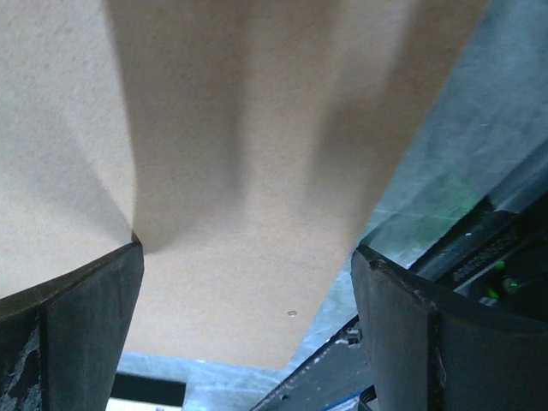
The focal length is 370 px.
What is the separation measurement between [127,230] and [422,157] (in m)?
0.106

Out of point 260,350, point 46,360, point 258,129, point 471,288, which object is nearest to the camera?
point 46,360

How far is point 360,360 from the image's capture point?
0.246m

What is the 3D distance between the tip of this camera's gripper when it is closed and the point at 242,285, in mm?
27

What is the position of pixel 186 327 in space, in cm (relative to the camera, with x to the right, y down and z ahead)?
(-5.0, 6.9, 20.8)

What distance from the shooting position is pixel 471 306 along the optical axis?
0.272 feet

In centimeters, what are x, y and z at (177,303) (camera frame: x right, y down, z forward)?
(-4.9, 4.9, 18.5)

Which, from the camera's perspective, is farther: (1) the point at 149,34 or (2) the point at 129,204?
(2) the point at 129,204

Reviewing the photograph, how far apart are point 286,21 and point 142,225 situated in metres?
0.090

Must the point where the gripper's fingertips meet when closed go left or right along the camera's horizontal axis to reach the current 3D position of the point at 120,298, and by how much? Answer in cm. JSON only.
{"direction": "left", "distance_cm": 4.0}

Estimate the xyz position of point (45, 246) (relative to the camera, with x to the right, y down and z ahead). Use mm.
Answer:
(-95, 17, 150)

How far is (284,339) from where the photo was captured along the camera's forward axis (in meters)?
0.217

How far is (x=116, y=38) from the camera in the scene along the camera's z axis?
81 mm

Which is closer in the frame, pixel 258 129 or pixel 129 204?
pixel 258 129

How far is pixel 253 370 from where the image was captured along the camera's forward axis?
287mm

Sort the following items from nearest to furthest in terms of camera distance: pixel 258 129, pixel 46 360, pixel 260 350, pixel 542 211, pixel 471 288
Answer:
1. pixel 46 360
2. pixel 258 129
3. pixel 542 211
4. pixel 471 288
5. pixel 260 350

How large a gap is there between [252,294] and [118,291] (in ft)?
0.231

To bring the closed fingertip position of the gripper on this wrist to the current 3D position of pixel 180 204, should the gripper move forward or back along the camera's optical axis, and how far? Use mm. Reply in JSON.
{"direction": "back", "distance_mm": 24}

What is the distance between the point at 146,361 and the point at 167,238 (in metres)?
0.196

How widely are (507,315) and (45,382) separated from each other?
99 mm

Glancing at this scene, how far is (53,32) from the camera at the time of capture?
0.264ft

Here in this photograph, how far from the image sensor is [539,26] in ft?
0.258

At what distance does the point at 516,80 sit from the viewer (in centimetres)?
8.9

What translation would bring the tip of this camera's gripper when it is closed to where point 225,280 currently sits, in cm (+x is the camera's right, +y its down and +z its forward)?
(-1.1, 1.5, 1.6)

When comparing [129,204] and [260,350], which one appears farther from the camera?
[260,350]

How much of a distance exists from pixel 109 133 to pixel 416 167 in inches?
3.52

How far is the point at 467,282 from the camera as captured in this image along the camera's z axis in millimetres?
146
